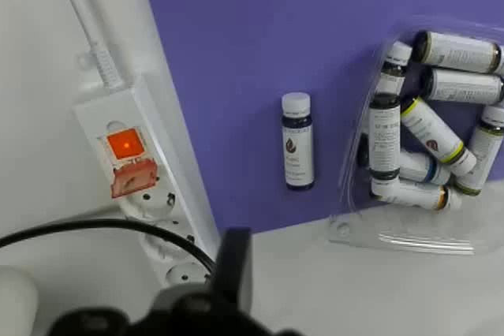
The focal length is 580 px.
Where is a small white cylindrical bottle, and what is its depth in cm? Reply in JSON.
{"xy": [490, 130], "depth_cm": 46.8}
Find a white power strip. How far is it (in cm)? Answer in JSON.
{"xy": [163, 205], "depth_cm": 46.2}
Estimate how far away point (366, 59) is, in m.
0.45
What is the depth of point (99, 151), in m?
0.42
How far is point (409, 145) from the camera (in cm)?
48.2
